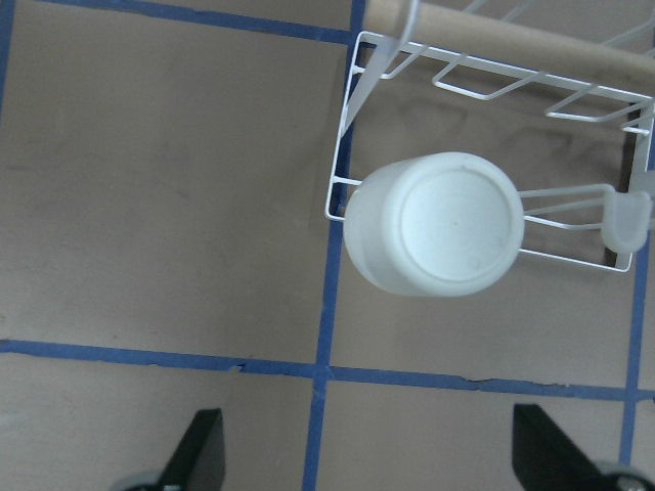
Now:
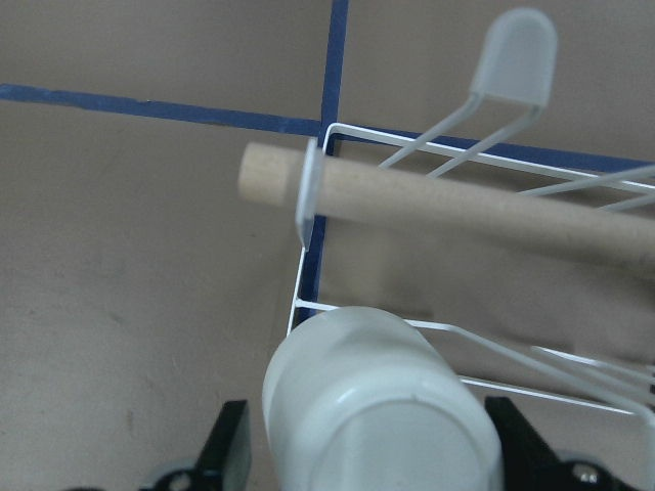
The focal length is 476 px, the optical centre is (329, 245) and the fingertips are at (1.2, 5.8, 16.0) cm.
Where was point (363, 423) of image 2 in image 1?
[429, 186]
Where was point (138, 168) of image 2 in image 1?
[198, 67]
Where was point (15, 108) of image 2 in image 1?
[89, 14]
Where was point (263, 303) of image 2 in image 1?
[305, 181]
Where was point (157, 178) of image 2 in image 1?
[214, 76]
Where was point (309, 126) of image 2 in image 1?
[340, 35]
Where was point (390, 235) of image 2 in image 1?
[405, 126]
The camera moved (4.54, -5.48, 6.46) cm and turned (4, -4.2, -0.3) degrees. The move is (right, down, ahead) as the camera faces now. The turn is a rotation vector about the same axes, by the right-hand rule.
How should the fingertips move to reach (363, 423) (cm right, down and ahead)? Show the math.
Match in image 1: (429, 186)
Lens distortion: small
Without the rotation = (429, 186) rotated by (-4, 4.2, 0.3) degrees = (466, 219)
Shift in y = 219 − 423 = -204 px
Pixels from centre = 219 − 245 = -26 px
Depth = (focal length × move down − pixels from centre × move ahead) ÷ shift = (476 × (-5.48) − (-26) × 6.46) ÷ (-204) = (-2608.48 − (-167.96)) ÷ (-204) = -2440.52 ÷ (-204) = 12.0 cm
Right of the camera = (x − centre x) × depth ÷ focal length = (363 − 329) × 12.0 ÷ 476 = 0.9 cm
Down from the camera = (y − centre y) × depth ÷ focal length = (423 − 245) × 12.0 ÷ 476 = 4.5 cm
From the fingertips = (right, down, depth) − fingertips = (0.9, 4.5, 12.0) − (1.2, 5.8, 16.0) = (-0.3, -1.3, -4.0) cm
Between the fingers? maybe
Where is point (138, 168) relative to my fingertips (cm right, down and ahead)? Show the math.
Match in image 1: (198, 67)
Lens distortion: small
Without the rotation = (198, 67) rotated by (-4, 4.2, 0.3) degrees = (238, 106)
Shift in x = 238 − 138 = 100 px
Pixels from centre = 238 − 329 = -91 px
Depth = (focal length × move right − pixels from centre × move ahead) ÷ shift = (476 × 4.54 − (-91) × 6.46) ÷ 100 = (2161.04 − (-587.86)) ÷ 100 = 2748.9 ÷ 100 = 27.5 cm
Right of the camera = (x − centre x) × depth ÷ focal length = (138 − 329) × 27.5 ÷ 476 = -11.0 cm
Down from the camera = (y − centre y) × depth ÷ focal length = (168 − 245) × 27.5 ÷ 476 = -4.4 cm
From the fingertips = (right, down, depth) − fingertips = (-11.0, -4.4, 27.5) − (1.2, 5.8, 16.0) = (-12.2, -10.2, 11.5) cm
Between the fingers? no
